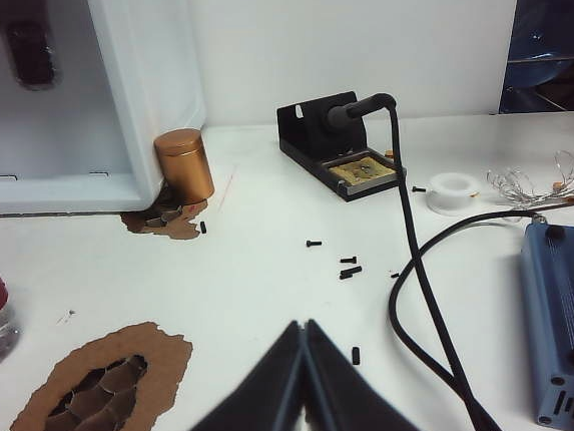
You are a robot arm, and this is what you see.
Point (476, 214) appears at a camera distance of 438 millimetres.
The distance from the camera to point (488, 61) is 652 millimetres.
In camera coordinates, point (510, 45) has a depth of 666 millimetres.
Straight-line distance, point (260, 57) to point (476, 214): 371 millimetres.
Point (42, 39) lies at a distance from point (510, 45) of about 611 millimetres.
